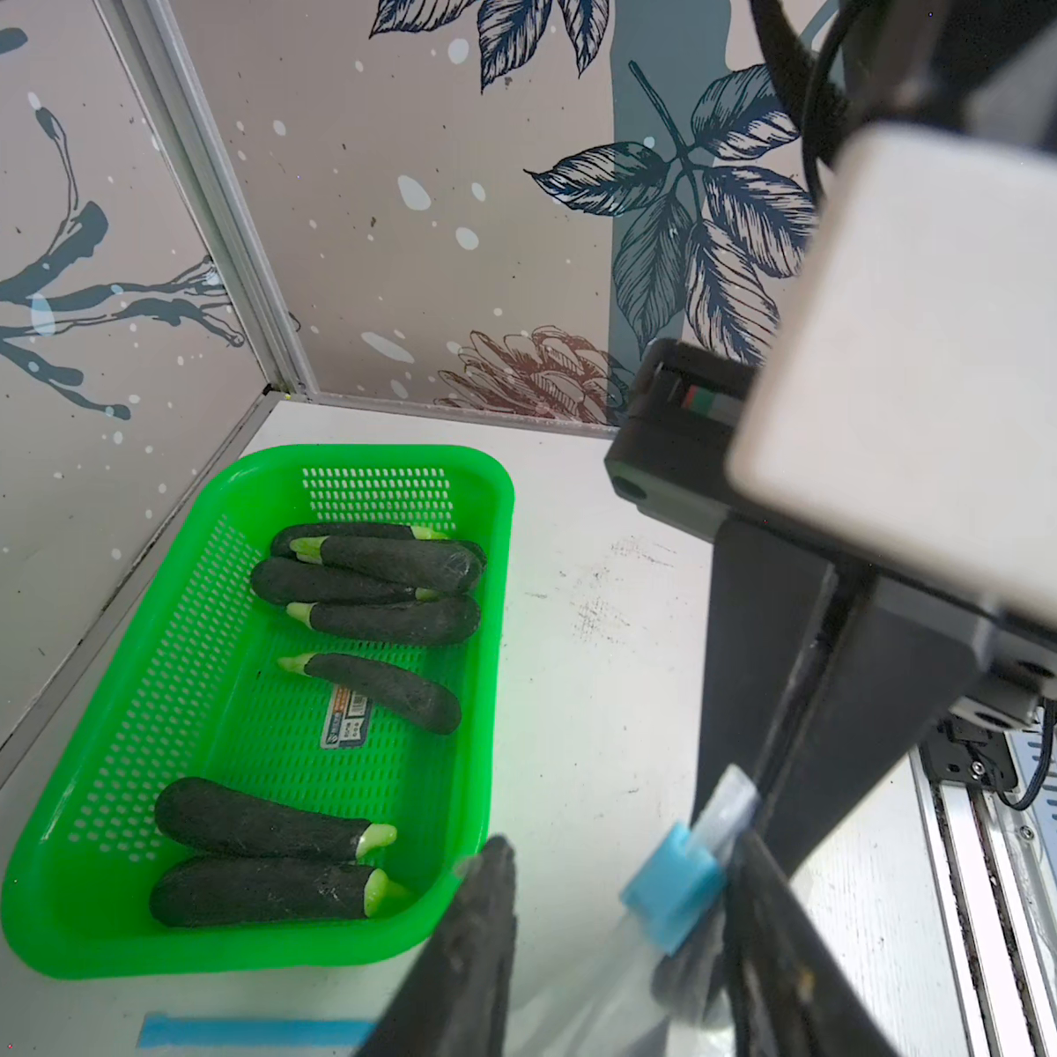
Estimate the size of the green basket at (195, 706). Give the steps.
Physical span ≈ 37.9 cm
Opposite edges: (236, 969), (277, 447)
Span in the image = √((277 - 236)² + (969 - 447)²) = 524 px
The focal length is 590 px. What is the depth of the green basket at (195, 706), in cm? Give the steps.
Distance from the camera = focal length × physical span / span in the image = 590 × 37.9 / 524 = 42.7 cm
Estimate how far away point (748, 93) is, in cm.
48.2
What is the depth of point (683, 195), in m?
0.548
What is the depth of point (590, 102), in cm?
50.2
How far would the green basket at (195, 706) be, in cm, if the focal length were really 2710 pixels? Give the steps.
Distance from the camera = focal length × physical span / span in the image = 2710 × 37.9 / 524 = 196.0 cm
